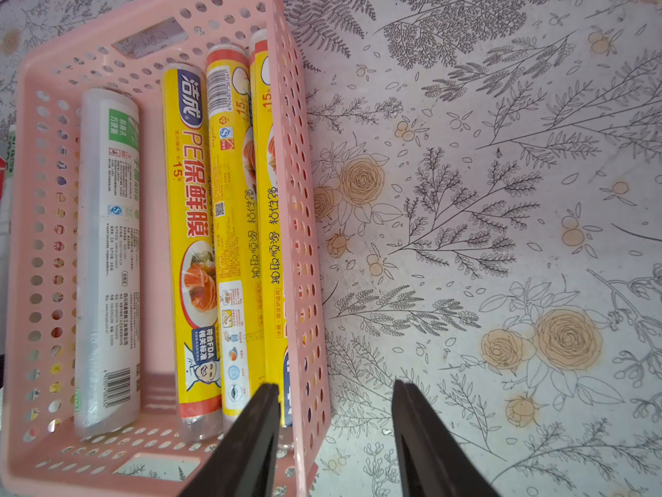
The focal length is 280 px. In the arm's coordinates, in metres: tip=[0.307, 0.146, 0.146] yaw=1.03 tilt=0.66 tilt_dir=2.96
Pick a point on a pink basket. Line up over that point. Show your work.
Pink basket: pixel (49, 463)
Spot straight below the gripper: (378, 337)
Offset right in the image ~ -0.253 m
Offset up in the image ~ -0.093 m
Image right, in the arm's axes = (cos(yaw), sin(yaw)) = (cos(1.03), sin(1.03)) = (0.515, 0.857)
Image up, in the arm's axes = (-sin(yaw), cos(yaw)) = (-0.857, 0.515)
Move = offset right * image right + offset up * image up = -0.253 * (0.515, 0.857) + (-0.093) * (-0.857, 0.515) = (-0.051, -0.265) m
Target = tip + move = (0.307, 0.146) + (-0.051, -0.265) = (0.256, -0.119) m
Distance to move = sqrt((-0.051)**2 + (-0.265)**2) = 0.270 m
Lined up to begin with (within 0.02 m)? 0.270 >= 0.02, so no
